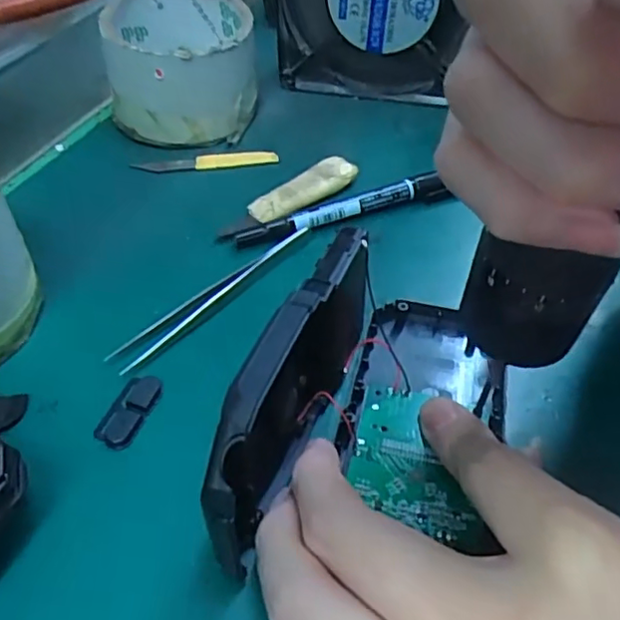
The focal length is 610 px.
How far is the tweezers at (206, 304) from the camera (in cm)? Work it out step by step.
Edges: (123, 375), (305, 227)
Actual size parallel to the image plane ≈ 10.0 cm
Size in the image = √((305 − 123)² + (375 − 227)²) = 235 px
Distance = focal length × actual size / size in the image = 610 × 10.0 / 235 = 26.0 cm
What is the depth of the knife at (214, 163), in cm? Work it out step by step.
Edges: (134, 168), (278, 156)
Actual size parallel to the image plane ≈ 7.8 cm
Size in the image = √((278 − 134)² + (168 − 156)²) = 144 px
Distance = focal length × actual size / size in the image = 610 × 7.8 / 144 = 33.0 cm
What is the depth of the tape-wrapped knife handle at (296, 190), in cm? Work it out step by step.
Edges: (255, 220), (352, 163)
Actual size parallel to the image plane ≈ 5.6 cm
Size in the image = √((352 − 255)² + (220 − 163)²) = 113 px
Distance = focal length × actual size / size in the image = 610 × 5.6 / 113 = 30.2 cm
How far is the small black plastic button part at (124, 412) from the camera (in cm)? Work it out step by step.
Edges: (153, 376), (106, 445)
Actual size parallel to the image plane ≈ 3.1 cm
Size in the image = √((153 − 106)² + (445 − 376)²) = 83 px
Distance = focal length × actual size / size in the image = 610 × 3.1 / 83 = 22.8 cm
